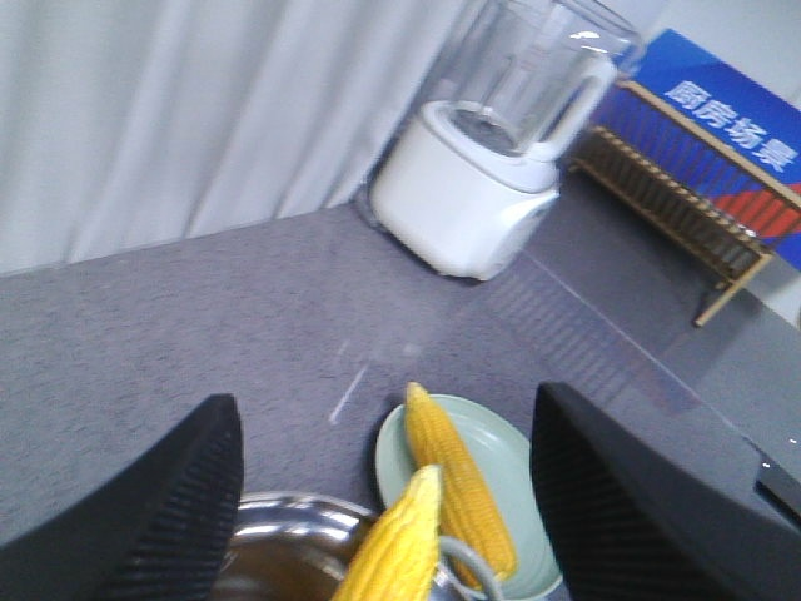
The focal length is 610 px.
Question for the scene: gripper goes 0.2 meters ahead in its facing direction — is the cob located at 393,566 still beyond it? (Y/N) N
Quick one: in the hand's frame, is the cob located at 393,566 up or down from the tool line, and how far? down: 0.176 meters
